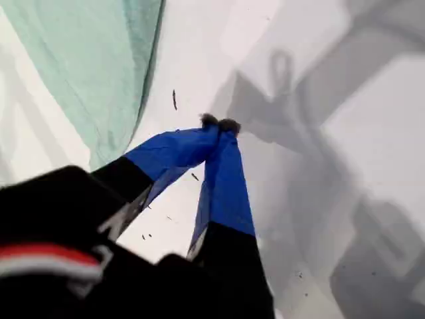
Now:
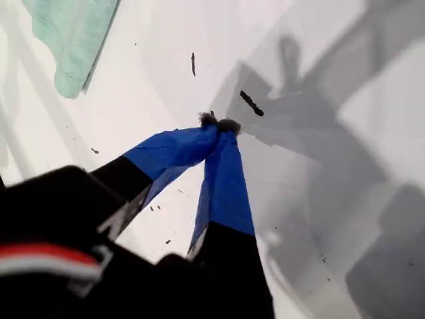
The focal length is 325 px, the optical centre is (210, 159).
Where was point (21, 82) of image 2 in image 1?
[18, 122]
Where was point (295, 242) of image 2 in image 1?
[274, 259]
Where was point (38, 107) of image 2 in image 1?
[33, 145]
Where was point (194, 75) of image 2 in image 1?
[176, 109]
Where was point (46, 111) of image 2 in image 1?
[41, 148]
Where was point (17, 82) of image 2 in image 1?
[14, 122]
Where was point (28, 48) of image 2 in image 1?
[26, 90]
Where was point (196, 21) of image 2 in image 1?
[176, 62]
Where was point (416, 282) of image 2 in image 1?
[382, 289]
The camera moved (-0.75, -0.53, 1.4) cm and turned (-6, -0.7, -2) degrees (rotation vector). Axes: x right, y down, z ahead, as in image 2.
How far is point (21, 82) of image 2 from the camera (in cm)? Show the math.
Match in image 1: (18, 122)
Lens distortion: small
With the camera's turn undone = (18, 122) rotated by (6, 0.7, 2) degrees = (22, 81)
Parallax in x = 22 - 21 = 1 px, too small to triangulate
Depth: about 32.6 cm
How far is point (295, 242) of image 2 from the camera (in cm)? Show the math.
Match in image 1: (274, 259)
Lens distortion: small
With the camera's turn undone = (274, 259) rotated by (6, 0.7, 2) degrees = (274, 225)
Parallax in x = 274 - 295 = -21 px
Pixels from centre = 274 - 210 = 64 px
Depth = (focal length * move right - pixels from centre * move ahead) / parallax = (325 * (-0.75) - 64 * 1.4) / (-21) = (-243.75 - 89.6) / (-21) = -333.35 / (-21) = 15.9 cm
